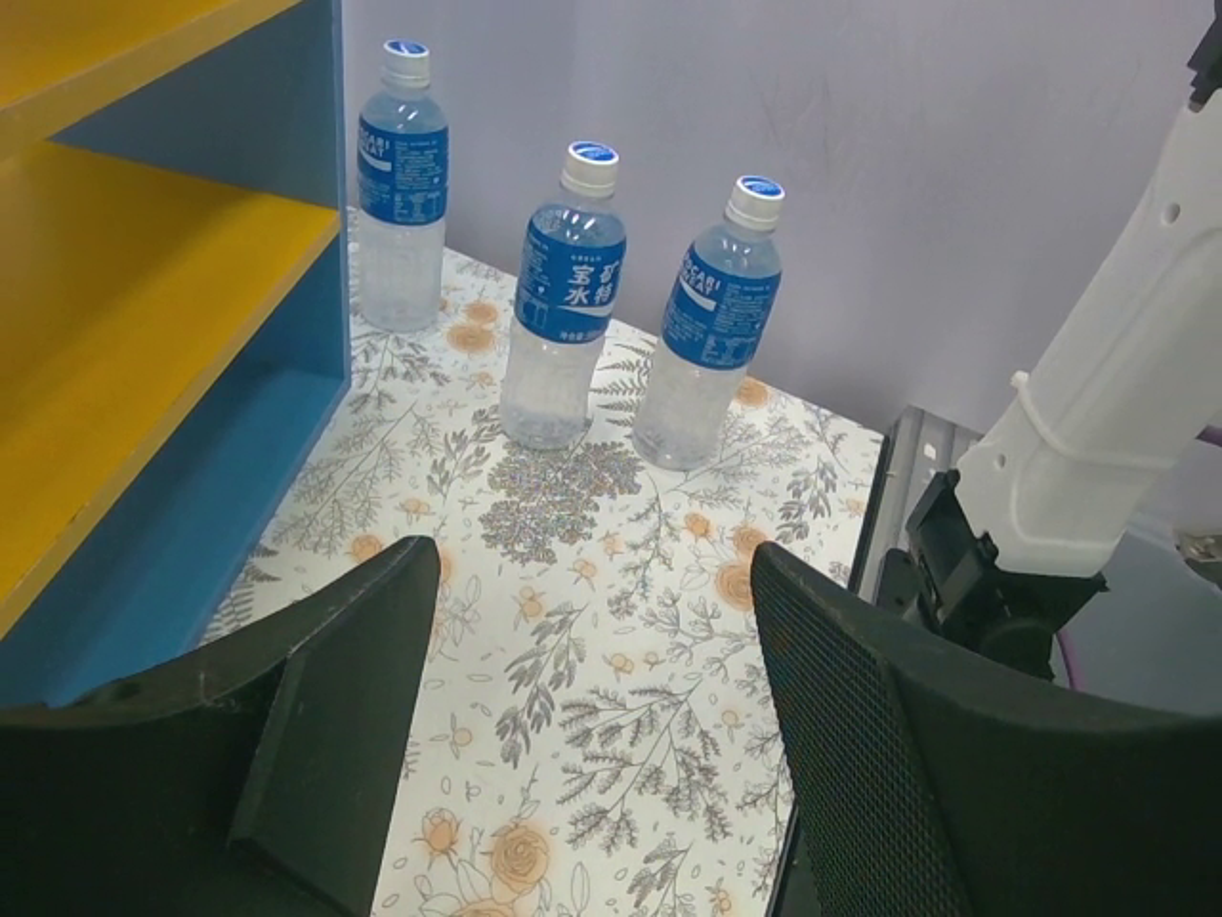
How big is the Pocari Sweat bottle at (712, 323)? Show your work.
Physical span: about 21.1 cm
Endpoints: (661, 467), (764, 179)
Apparent span = sqrt((764 - 661)^2 + (467 - 179)^2) = 306 px
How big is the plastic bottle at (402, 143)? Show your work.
Physical span: about 21.0 cm
Endpoints: (402, 42), (402, 331)
Apparent span = 331 - 42 = 289 px
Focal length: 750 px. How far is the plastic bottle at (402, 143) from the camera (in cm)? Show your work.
Distance = focal length * physical span / apparent span = 750 * 21.0 / 289 = 54.5 cm
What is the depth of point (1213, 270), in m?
0.25
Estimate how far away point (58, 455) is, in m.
0.28
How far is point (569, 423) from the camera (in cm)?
53.9
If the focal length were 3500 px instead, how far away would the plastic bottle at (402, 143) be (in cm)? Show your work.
Distance = focal length * physical span / apparent span = 3500 * 21.0 / 289 = 254.3 cm
